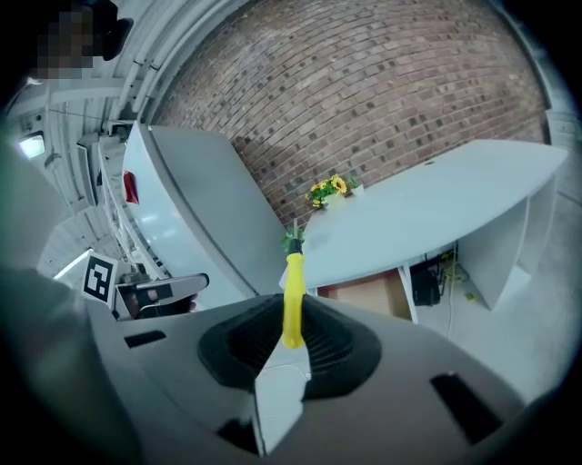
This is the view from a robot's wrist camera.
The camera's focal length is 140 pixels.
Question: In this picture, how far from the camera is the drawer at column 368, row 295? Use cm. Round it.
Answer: 42 cm

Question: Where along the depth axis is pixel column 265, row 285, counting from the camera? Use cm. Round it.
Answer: 56 cm

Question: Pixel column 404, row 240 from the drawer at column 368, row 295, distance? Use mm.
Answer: 263 mm

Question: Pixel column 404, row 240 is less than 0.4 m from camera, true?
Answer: yes

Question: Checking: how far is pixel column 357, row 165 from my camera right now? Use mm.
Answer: 673 mm

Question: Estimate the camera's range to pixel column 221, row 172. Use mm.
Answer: 595 mm

